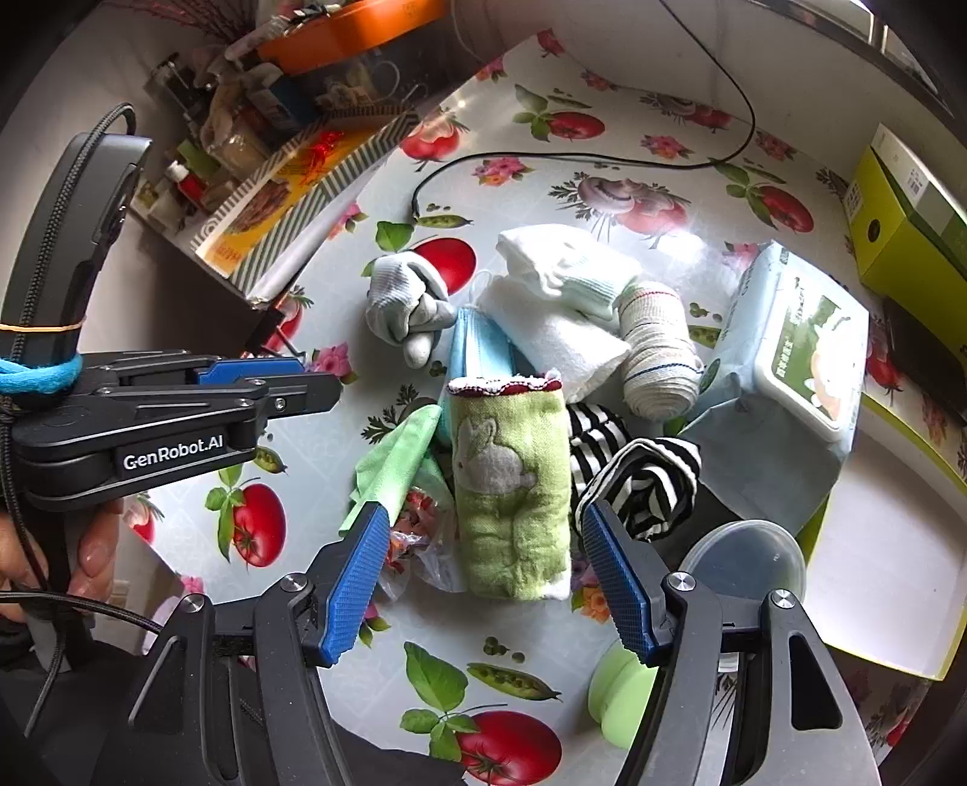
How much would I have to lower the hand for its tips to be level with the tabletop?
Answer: 86 mm
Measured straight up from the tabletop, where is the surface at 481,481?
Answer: 51 mm
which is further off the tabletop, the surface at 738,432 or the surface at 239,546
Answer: the surface at 738,432
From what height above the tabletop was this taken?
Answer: 217 mm
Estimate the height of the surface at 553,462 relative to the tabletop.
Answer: 54 mm
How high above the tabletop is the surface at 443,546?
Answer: 22 mm
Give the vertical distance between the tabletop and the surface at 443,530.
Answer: 21 mm
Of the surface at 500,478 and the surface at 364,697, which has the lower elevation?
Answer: the surface at 364,697
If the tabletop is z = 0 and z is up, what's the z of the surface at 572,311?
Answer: 32 mm
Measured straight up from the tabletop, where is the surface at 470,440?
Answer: 61 mm
